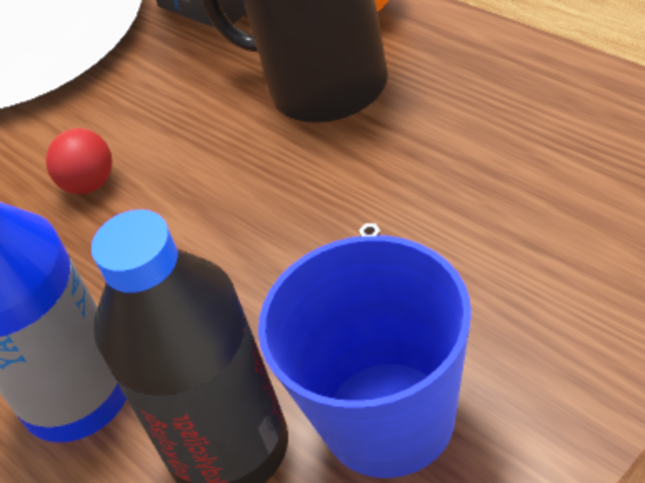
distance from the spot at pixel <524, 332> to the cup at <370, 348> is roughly 7.4 centimetres
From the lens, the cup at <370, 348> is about 49.8 centimetres away.
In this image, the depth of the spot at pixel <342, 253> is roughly 46.1 centimetres.
